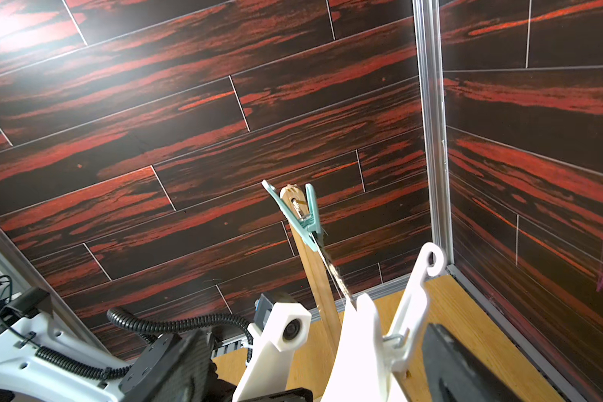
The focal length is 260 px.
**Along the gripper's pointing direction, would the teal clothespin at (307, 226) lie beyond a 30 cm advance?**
No

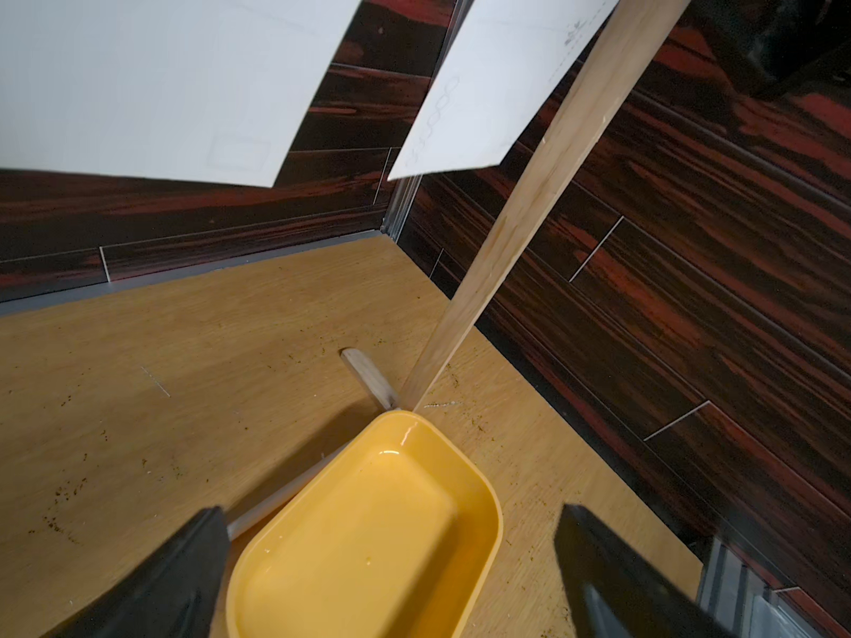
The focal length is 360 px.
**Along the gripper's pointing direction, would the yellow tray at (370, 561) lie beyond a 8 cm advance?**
Yes

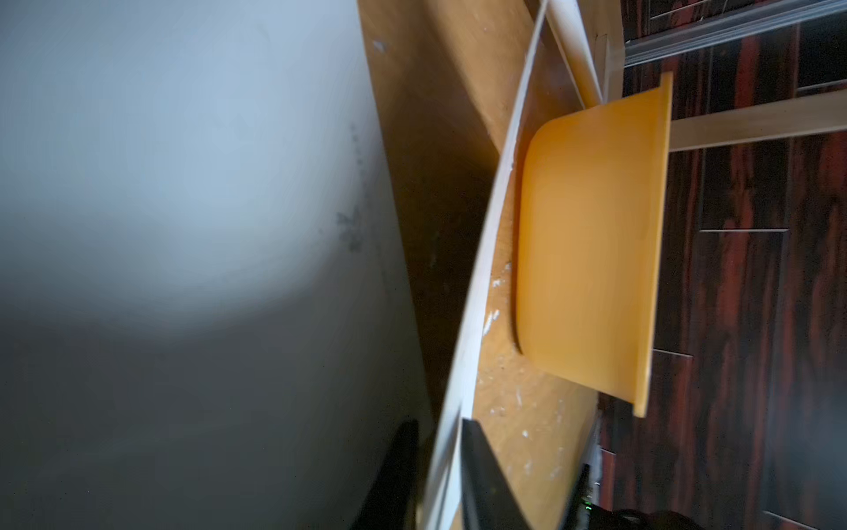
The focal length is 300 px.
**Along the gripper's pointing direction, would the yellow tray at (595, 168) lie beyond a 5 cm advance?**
Yes

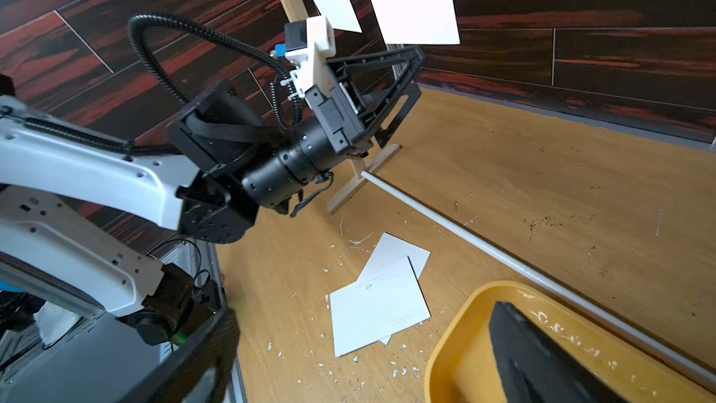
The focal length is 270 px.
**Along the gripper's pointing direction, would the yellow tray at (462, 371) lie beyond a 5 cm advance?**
Yes

